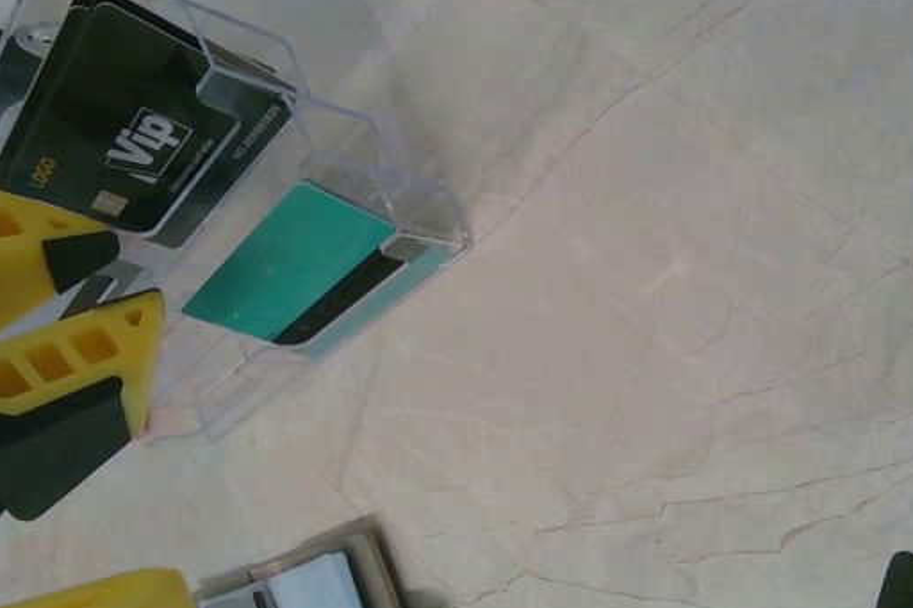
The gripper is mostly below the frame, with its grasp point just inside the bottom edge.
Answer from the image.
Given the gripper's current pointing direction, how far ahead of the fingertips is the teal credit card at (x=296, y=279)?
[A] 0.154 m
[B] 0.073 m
A
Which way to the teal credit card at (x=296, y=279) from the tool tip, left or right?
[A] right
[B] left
B
